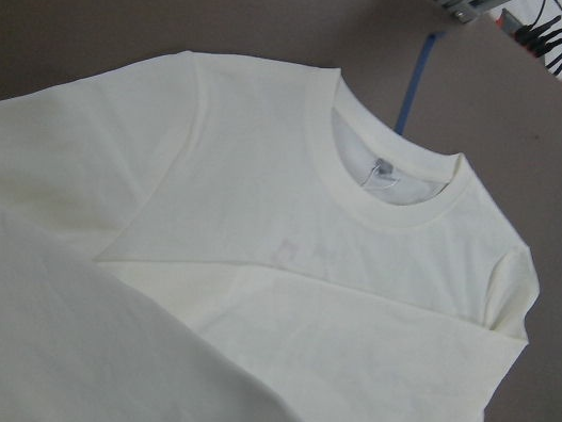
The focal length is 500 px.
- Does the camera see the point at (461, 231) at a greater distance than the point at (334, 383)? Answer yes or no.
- yes
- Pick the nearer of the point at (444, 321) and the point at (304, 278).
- The point at (304, 278).
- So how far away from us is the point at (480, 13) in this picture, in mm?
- Maybe 478 mm.
